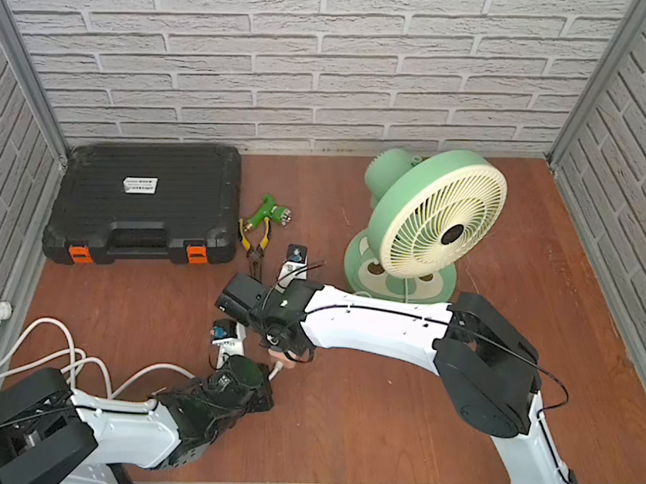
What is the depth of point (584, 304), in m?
0.99
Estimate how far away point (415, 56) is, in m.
1.06
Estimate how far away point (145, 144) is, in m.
1.24
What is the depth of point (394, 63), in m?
1.08
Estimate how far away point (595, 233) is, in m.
1.12
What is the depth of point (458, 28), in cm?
101.6
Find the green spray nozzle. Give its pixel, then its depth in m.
(268, 207), 1.094 m
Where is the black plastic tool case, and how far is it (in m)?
(124, 202), 1.058 m
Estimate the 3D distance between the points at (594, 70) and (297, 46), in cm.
61.6
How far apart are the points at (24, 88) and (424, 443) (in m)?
1.02
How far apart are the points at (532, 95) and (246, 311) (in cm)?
83.7
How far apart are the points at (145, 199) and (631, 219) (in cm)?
96.0
